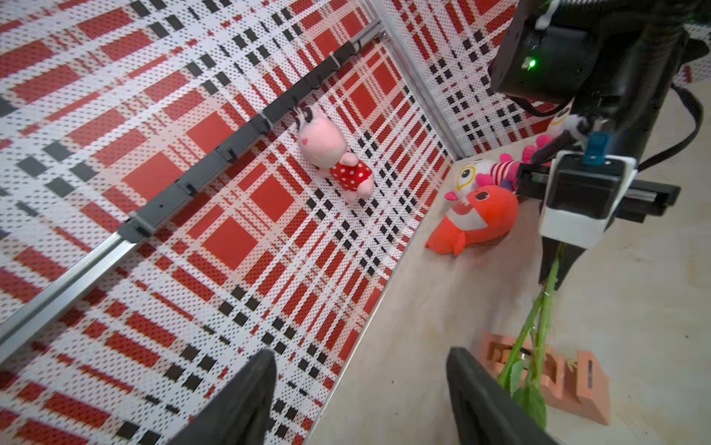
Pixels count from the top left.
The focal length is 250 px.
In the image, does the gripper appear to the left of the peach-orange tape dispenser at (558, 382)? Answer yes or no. Yes.
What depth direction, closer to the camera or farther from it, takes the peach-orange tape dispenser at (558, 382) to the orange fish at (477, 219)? farther
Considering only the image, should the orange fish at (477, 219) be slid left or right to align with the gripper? left
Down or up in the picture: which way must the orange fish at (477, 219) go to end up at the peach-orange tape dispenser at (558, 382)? down
